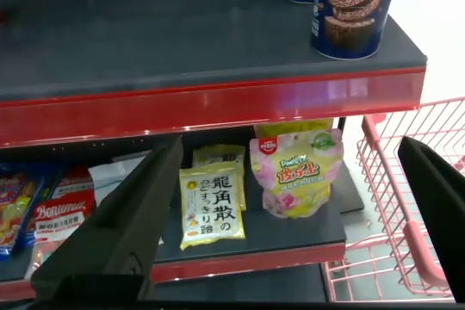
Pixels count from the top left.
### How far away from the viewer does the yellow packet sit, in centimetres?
61.1 cm

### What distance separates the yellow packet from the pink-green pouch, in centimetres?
20.7 cm

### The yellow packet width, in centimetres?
12.1 cm

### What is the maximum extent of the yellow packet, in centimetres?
17.2 cm

